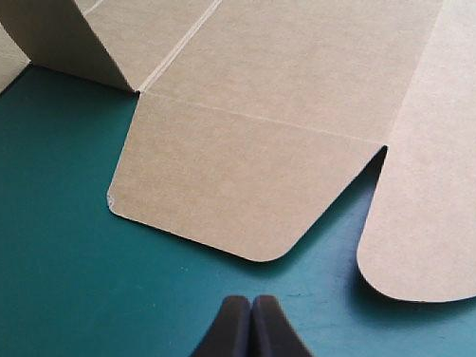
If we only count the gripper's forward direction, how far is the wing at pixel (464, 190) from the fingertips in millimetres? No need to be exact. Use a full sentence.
Looking down the gripper's axis, the fingertips are behind the wing at pixel (464, 190) by 156 mm.
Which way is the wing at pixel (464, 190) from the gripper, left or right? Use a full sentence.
To line up with the wing at pixel (464, 190), the gripper must shift right.
